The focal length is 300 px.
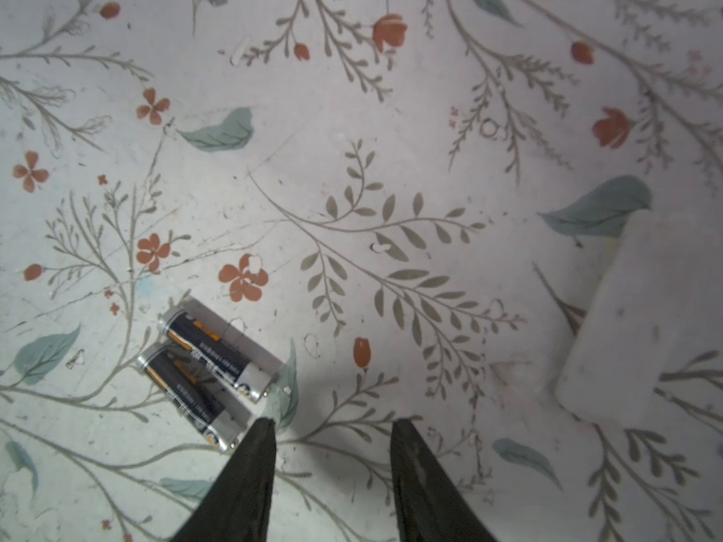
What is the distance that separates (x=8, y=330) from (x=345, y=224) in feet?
0.45

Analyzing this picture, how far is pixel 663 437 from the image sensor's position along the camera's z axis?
0.11m

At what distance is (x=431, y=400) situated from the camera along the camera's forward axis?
0.349 feet

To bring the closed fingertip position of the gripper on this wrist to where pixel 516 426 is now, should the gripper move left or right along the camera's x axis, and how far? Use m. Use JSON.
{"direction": "right", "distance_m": 0.061}

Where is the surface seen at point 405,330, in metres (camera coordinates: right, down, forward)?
(0.014, 0.019, 0.106)

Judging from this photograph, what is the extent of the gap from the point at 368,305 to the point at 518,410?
0.06 m

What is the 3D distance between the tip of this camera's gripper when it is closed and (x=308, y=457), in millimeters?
20

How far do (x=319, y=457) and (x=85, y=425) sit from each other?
90 millimetres

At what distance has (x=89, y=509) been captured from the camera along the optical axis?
0.11 metres

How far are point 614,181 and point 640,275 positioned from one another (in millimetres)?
29

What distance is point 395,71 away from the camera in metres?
0.10

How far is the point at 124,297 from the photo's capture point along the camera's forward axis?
105mm

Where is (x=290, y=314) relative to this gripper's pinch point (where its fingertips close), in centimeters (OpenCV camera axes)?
(-1.5, -3.4, 1.1)

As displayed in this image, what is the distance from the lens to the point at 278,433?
0.11 metres

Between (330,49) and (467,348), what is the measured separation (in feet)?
0.35

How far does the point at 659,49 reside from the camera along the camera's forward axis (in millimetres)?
104

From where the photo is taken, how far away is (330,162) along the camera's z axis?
0.10m

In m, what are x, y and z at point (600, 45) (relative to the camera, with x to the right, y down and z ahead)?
(0.076, -0.068, 0.103)

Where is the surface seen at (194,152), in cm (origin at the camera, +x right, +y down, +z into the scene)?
(-6.1, -4.0, 10.4)

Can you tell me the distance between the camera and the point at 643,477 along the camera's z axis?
0.11 meters

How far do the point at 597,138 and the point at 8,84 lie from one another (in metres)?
0.21

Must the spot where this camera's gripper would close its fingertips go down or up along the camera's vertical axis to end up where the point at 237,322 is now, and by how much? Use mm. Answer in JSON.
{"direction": "up", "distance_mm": 31}
